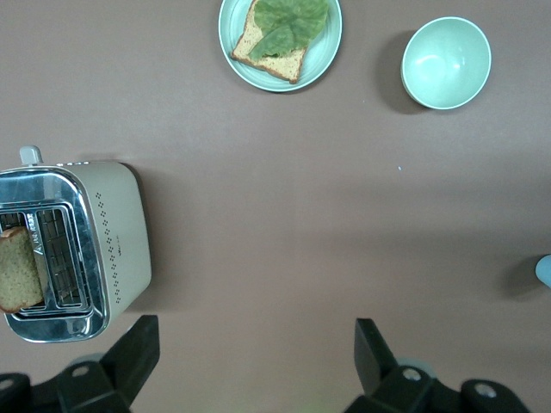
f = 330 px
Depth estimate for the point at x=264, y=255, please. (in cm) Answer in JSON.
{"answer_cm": 62.3}

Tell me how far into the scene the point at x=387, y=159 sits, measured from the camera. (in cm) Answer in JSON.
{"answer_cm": 58.5}

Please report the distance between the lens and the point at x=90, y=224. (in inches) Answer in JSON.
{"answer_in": 17.4}

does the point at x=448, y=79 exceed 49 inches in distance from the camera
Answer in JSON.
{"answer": false}

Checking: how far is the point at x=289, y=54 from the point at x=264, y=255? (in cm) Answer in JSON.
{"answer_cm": 34.9}

